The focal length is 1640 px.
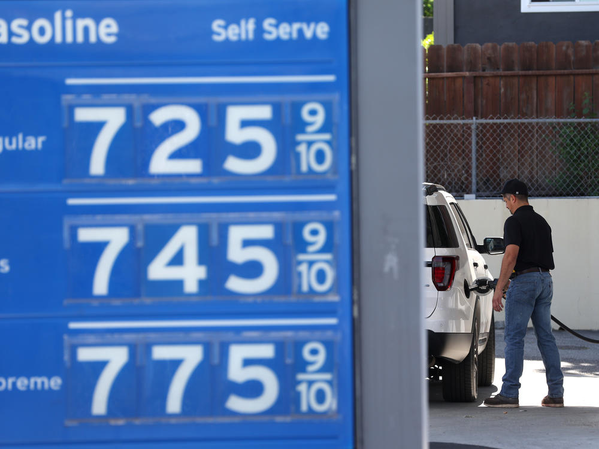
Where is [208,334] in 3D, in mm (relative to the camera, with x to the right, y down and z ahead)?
(-329, 398, 5922)

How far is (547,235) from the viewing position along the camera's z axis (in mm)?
15523

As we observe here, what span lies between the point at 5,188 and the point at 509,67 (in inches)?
960

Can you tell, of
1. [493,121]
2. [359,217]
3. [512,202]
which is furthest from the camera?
[493,121]

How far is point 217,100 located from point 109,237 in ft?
2.07

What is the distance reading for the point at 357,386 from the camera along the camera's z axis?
19.3 feet

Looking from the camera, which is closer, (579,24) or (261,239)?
(261,239)

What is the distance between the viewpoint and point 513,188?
15.6m

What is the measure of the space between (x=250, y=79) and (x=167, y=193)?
1.68 feet

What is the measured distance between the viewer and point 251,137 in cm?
593

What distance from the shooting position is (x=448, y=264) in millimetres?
14836

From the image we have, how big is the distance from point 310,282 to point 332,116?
605 millimetres

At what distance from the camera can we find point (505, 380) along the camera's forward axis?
15.6 metres

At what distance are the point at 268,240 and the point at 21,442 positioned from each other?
115 cm

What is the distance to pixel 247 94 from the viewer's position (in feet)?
19.5

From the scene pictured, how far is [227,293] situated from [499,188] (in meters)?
23.3

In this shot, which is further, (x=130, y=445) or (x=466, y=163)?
(x=466, y=163)

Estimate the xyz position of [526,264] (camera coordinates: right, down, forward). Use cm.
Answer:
(213, 37, 1542)

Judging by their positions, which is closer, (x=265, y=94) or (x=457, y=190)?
(x=265, y=94)

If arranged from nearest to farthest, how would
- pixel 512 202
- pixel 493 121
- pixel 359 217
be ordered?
pixel 359 217
pixel 512 202
pixel 493 121

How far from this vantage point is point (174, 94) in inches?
234

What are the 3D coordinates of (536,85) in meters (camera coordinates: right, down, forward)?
(4.25, -2.49, 29.48)

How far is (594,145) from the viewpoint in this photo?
2789 cm
